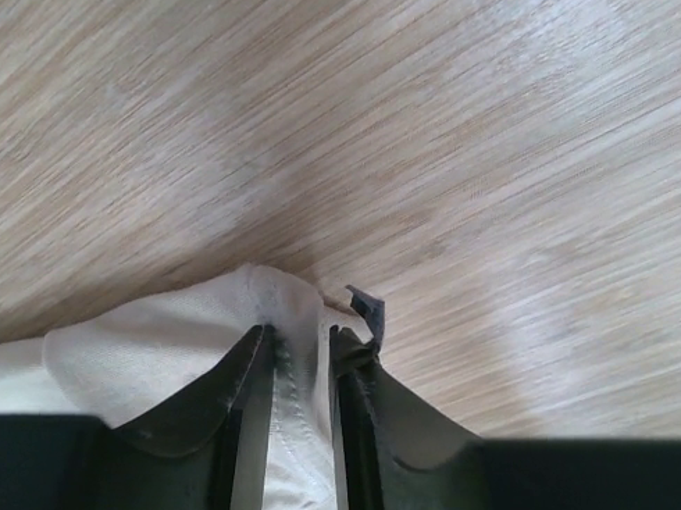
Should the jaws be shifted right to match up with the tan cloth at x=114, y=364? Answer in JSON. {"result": false}
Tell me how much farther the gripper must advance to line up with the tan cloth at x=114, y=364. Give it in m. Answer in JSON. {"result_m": 0.011}
